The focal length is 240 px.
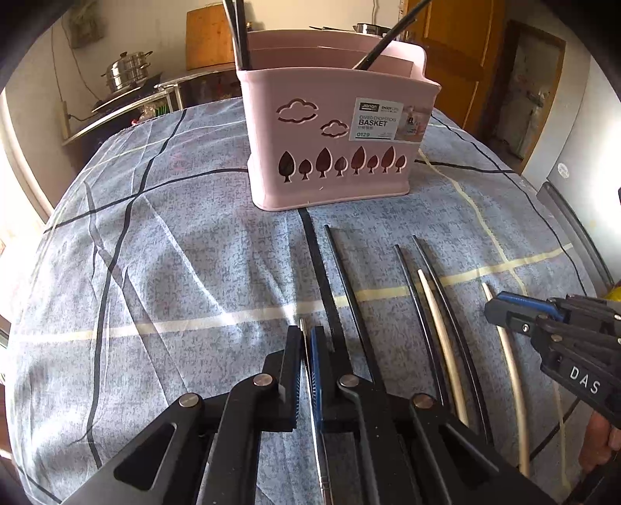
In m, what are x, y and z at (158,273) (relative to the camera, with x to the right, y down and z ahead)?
(-0.104, 0.001, 0.143)

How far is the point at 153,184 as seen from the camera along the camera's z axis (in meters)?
0.203

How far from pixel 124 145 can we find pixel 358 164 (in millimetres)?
414

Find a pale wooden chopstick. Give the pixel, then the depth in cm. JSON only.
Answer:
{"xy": [438, 330], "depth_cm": 12.7}

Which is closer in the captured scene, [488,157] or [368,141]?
[368,141]

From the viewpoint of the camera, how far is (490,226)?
180 mm

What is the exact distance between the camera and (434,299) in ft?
0.454

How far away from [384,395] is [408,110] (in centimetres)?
17.8

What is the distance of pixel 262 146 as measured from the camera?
14.2 centimetres

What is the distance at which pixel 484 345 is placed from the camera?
0.121m

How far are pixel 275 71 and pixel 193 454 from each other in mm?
172

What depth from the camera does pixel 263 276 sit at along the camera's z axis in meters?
0.145

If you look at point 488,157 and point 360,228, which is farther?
point 488,157

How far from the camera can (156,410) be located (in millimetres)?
95

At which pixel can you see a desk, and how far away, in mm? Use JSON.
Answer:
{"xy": [174, 253], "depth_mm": 152}

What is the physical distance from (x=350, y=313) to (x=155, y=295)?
12.6 cm

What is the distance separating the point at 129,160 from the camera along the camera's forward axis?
0.248 metres

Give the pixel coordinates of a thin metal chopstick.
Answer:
(315, 411)

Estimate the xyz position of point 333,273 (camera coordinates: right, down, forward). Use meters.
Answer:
(0.016, 0.001, 0.149)
